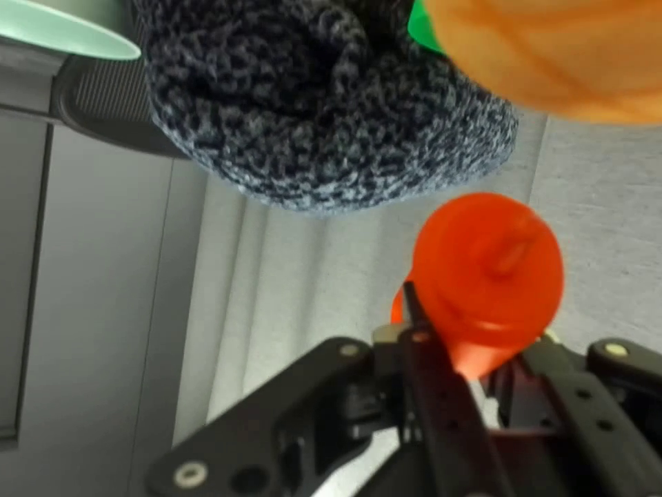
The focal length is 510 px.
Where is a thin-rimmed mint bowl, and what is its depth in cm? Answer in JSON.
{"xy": [43, 27], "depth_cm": 44.0}
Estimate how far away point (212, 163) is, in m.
0.328
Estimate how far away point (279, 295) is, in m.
1.472
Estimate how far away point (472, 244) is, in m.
0.120
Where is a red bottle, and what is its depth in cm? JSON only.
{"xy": [485, 265], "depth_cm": 11.8}
